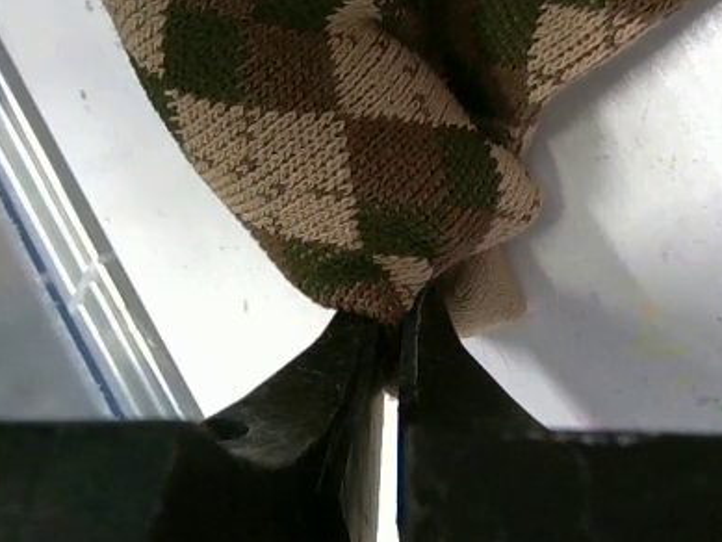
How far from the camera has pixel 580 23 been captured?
3.86 inches

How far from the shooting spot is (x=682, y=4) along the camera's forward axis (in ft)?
0.304

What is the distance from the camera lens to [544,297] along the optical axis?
14.5 cm

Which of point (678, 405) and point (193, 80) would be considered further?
point (678, 405)

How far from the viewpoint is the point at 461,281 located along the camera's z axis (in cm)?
13.8

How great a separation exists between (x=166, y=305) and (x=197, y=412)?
4.9 centimetres

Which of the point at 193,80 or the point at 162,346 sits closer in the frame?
the point at 193,80

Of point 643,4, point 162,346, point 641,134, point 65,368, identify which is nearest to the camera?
point 643,4

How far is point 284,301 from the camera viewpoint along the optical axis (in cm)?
22.0

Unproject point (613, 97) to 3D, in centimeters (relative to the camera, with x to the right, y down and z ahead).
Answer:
(4.2, -2.9, 11.6)

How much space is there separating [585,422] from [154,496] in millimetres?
131

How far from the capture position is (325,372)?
9.5 cm

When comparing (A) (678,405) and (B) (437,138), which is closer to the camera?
(B) (437,138)

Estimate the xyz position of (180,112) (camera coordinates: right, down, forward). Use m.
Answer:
(-0.026, -0.023, 0.108)

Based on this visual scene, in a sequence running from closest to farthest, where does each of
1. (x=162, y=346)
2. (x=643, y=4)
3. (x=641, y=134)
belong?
1. (x=643, y=4)
2. (x=641, y=134)
3. (x=162, y=346)

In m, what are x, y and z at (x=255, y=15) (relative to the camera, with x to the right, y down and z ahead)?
(-0.015, -0.036, 0.103)

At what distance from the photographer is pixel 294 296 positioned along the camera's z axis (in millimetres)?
215

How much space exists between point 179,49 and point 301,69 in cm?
1.7

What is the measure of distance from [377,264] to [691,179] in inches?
2.05

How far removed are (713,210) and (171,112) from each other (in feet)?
0.279

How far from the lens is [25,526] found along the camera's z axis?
34 millimetres

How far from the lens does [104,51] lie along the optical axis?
0.803 ft

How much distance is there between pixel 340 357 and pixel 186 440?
0.065 meters
